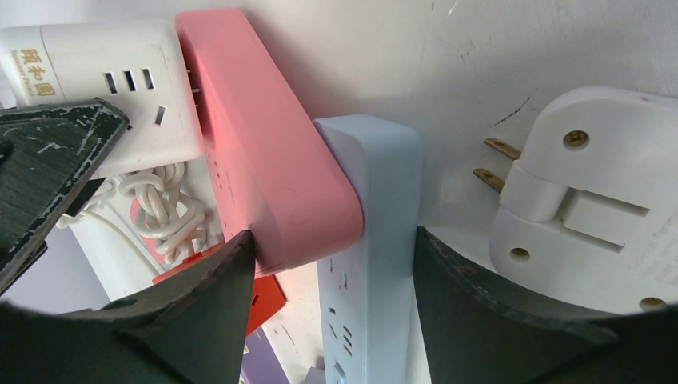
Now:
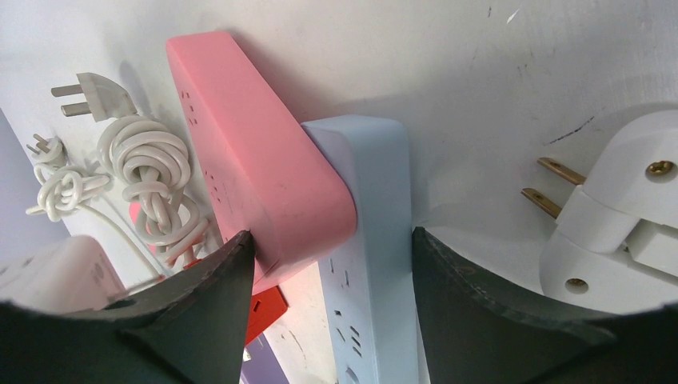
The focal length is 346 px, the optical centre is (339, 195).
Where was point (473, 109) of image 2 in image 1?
[427, 96]
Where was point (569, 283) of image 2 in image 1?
[513, 253]
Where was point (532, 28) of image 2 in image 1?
[470, 18]
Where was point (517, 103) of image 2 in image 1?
[464, 89]
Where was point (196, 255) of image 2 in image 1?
[195, 250]
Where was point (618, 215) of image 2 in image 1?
[547, 184]
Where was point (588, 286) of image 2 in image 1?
[528, 255]
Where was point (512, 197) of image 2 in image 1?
[466, 177]
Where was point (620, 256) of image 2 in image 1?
[554, 223]
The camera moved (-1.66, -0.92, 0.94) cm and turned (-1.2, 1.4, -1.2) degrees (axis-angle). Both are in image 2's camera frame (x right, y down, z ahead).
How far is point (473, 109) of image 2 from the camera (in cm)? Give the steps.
Match in image 1: (427, 96)
Lens distortion: small
Without the rotation = (427, 96) rotated by (1.2, -1.4, 1.2) degrees = (421, 91)
Shift in x = 421 − 473 = -52 px
Pixels from centre = 421 − 339 = 82 px
Depth = (focal length × move right − pixels from centre × move ahead) / shift = (346 × (-1.66) − 82 × 0.94) / (-52) = (-574.36 − 77.08) / (-52) = -651.44 / (-52) = 12.5 cm
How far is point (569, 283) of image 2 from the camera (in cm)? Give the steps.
Match in image 1: (513, 253)
Lens distortion: small
Without the rotation = (513, 253) rotated by (1.2, -1.4, 1.2) degrees = (501, 248)
Shift in x = 501 − 569 = -68 px
Pixels from centre = 501 − 339 = 162 px
Depth = (focal length × move right − pixels from centre × move ahead) / shift = (346 × (-1.66) − 162 × 0.94) / (-68) = (-574.36 − 152.28) / (-68) = -726.64 / (-68) = 10.7 cm
